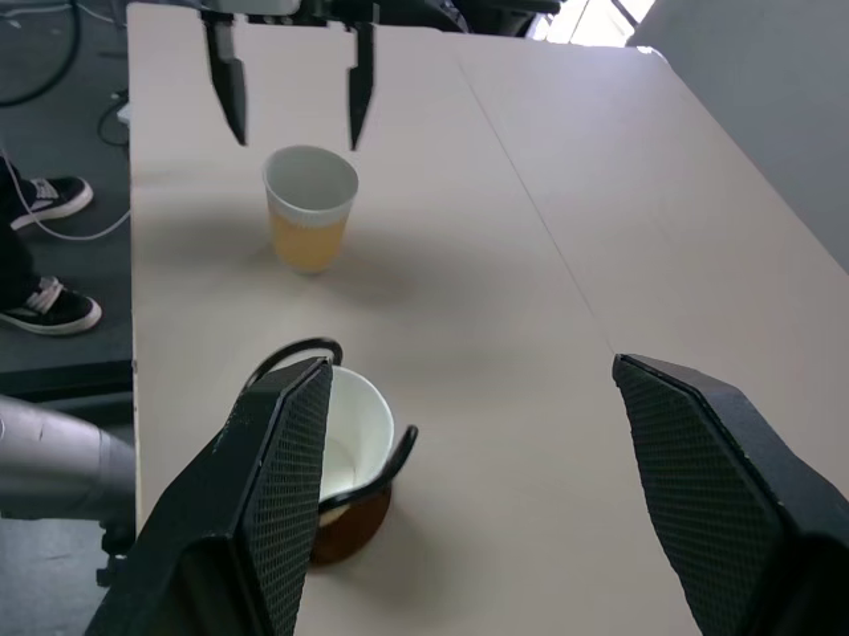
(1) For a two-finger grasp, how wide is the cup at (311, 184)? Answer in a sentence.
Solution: The estimated width of the cup at (311, 184) is 62 millimeters.
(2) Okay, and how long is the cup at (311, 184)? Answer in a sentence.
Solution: Lengthwise, the cup at (311, 184) comes in at around 101 millimeters.
